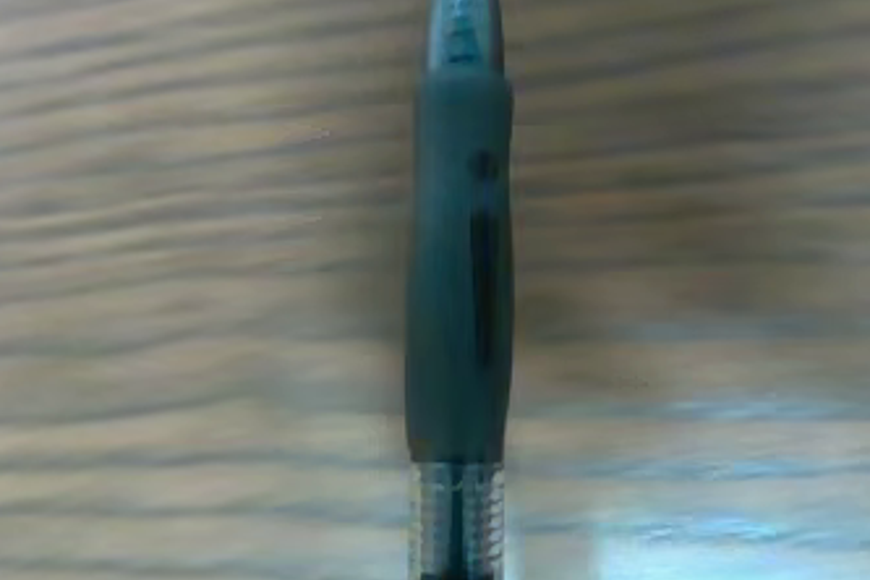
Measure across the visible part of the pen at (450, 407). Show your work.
True span ≈ 1.0 cm
Edges: (406, 407), (505, 407)
Span in the image = 505 − 406 = 99 px
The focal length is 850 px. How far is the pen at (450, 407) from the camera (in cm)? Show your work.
Distance from the camera = focal length × true span / span in the image = 850 × 1.0 / 99 = 8.6 cm
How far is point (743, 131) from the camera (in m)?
0.127
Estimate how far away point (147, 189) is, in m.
0.148
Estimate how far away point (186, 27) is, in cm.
14.2
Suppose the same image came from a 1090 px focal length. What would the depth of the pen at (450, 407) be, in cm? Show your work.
Distance from the camera = focal length × true span / span in the image = 1090 × 1.0 / 99 = 11.0 cm
